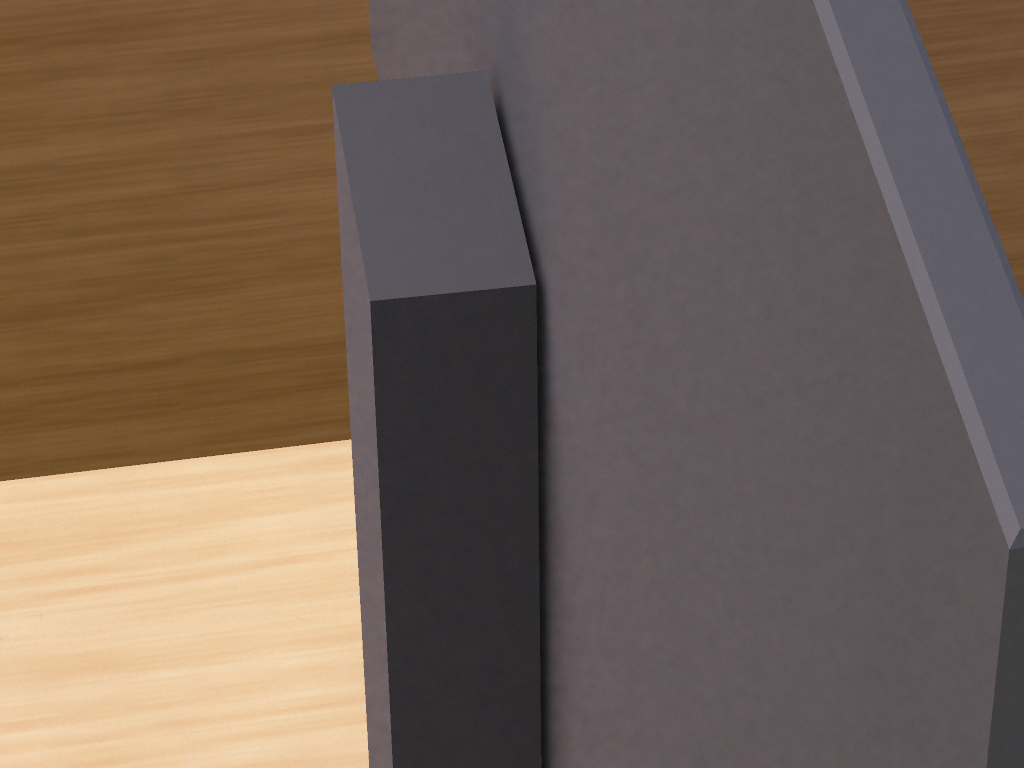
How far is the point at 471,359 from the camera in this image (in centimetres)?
55.3

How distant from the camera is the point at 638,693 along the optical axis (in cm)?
48.6

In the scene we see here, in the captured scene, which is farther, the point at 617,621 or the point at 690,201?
the point at 617,621

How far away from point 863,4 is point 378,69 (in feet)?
1.77

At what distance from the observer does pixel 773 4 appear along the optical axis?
1.101 feet

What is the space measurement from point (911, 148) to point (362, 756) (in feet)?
1.88

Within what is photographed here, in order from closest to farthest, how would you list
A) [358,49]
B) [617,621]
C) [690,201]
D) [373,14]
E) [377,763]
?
[690,201], [617,621], [377,763], [373,14], [358,49]

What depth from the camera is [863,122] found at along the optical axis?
0.993 ft

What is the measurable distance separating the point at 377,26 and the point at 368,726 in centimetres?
21.8

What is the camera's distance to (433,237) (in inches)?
21.83

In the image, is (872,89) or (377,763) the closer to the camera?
(872,89)

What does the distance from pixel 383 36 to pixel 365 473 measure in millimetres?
240

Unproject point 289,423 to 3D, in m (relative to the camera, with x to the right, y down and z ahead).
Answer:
(-0.070, 0.012, 1.153)

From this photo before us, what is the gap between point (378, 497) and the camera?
0.57m

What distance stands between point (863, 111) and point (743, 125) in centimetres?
5.6

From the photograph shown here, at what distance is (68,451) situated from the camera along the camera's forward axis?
1.15 metres

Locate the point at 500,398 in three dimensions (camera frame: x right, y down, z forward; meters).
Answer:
(-0.002, 0.002, 0.559)

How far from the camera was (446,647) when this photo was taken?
0.59 m

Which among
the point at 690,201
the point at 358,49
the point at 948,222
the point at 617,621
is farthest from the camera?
the point at 358,49

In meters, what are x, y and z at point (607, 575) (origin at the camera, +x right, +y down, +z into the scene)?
(0.013, 0.027, 0.507)

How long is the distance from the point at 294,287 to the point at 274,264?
0.037ft

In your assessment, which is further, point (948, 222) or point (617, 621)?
point (617, 621)

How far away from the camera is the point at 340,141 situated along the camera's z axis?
0.58 meters
